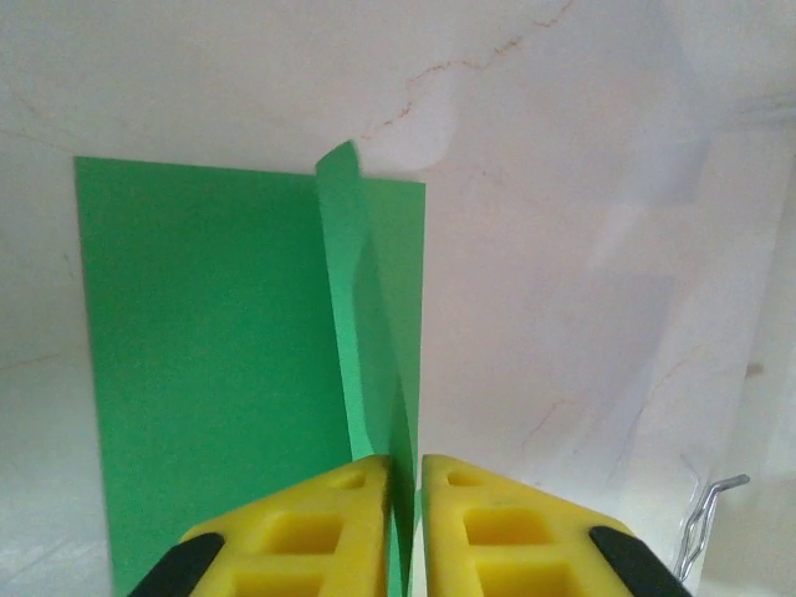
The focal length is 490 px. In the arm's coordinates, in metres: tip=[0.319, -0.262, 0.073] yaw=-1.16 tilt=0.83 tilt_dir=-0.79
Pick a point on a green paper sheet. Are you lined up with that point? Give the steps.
Green paper sheet: at (213, 361)
Spot straight below the gripper: (262, 404)
Gap right in the image ~ -0.012 m
Gap up in the image ~ 0.015 m
Image right, in the arm's axes = (cos(yaw), sin(yaw)) = (cos(-1.16), sin(-1.16)) = (0.399, -0.917)
Image up, in the arm's axes = (-sin(yaw), cos(yaw)) = (0.917, 0.399)
Move = gap right * image right + gap up * image up = -0.012 * (0.399, -0.917) + 0.015 * (0.917, 0.399) = (0.009, 0.017) m
New position = tip + move = (0.319, -0.262) + (0.009, 0.017) = (0.328, -0.245) m
Length of the move = sqrt(0.009**2 + 0.017**2) = 0.019 m
Lined up (within 0.02 m)? 0.019 < 0.02, so yes
